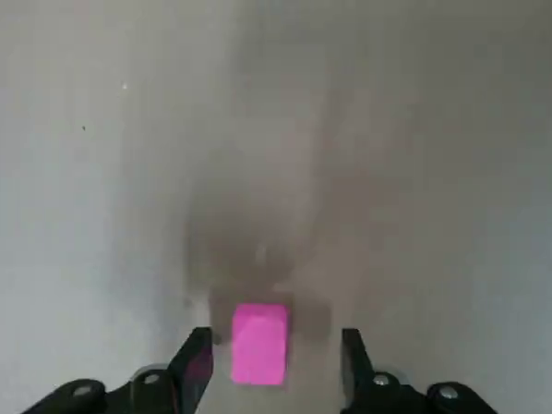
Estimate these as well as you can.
1. Say the move that gets the fingers lined up with the small pink rectangular block near (259, 323). Round it.
1 cm to the left, 1 cm up
2. The small pink rectangular block near (259, 323) is how far from the camera?
A) 8 cm B) 4 cm C) 29 cm D) 15 cm
D
